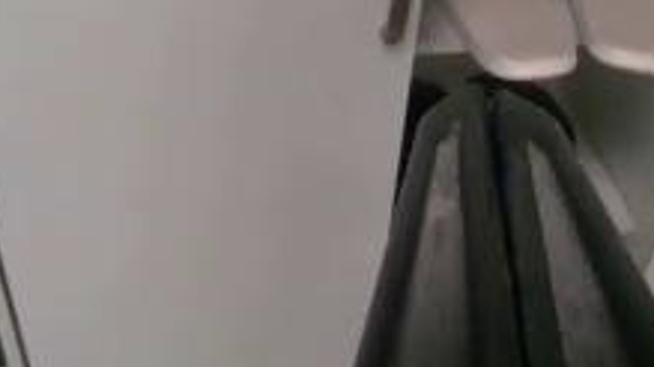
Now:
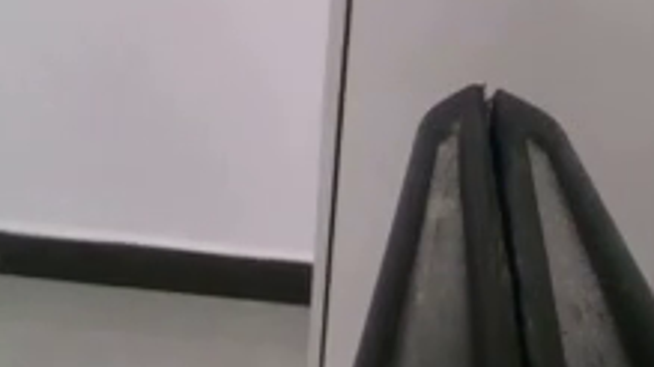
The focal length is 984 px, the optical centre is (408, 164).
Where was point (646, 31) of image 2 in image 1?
[289, 36]
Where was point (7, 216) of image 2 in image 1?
out of view
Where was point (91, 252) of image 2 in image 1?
out of view
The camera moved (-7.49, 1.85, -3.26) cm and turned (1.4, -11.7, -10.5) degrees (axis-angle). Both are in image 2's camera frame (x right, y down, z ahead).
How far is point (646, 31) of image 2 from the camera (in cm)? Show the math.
Same point in image 1: (289, 36)
Lens distortion: small
With the camera's turn undone = (289, 36) rotated by (-1.4, 11.7, 10.5) degrees = (513, 59)
Shift in x = 513 − 646 = -133 px
Pixels from centre = 513 − 408 = 105 px
Depth = (focal length × move right − pixels from centre × move ahead) / shift = (984 × (-7.49) − 105 × (-3.26)) / (-133) = (-7370.16 − (-342.3)) / (-133) = -7027.86 / (-133) = 52.8 cm
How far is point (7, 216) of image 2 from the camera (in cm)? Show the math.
Same point in image 1: out of view, so can't triangulate
Estimated depth ≈ 103.3 cm
